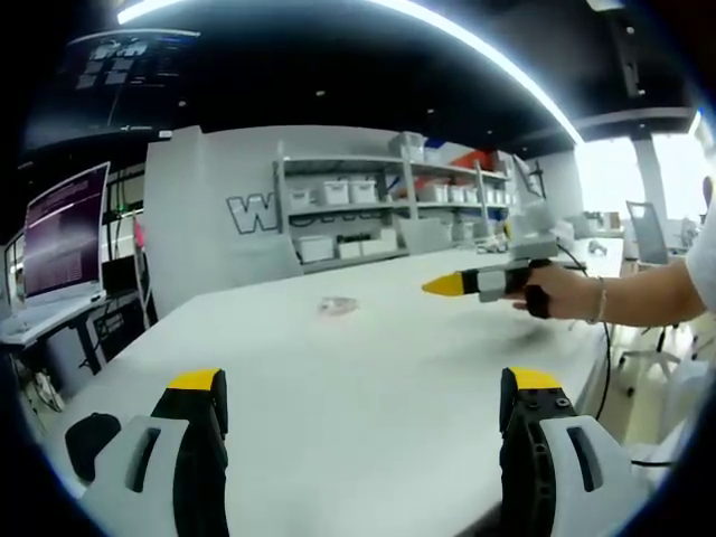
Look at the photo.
**Give me the range from the camera to the white table located at (368, 380).
1: 115 mm
2: 233 mm**
2

**I'd like the distance from the camera to the bag located at (339, 303).
1: 156 mm
2: 507 mm
3: 281 mm
4: 915 mm**
2

**How far away from the viewer does the spot at (433, 75) sit?
1: 4221 mm
2: 5989 mm
3: 2096 mm
4: 2974 mm**
3

**How much distance separates the camera from the spot at (301, 300)?
1: 661 mm
2: 302 mm**
1

**In this image, is the spot at (371, 311) over 200 mm away from the camera?
1: Yes
2: No**
1

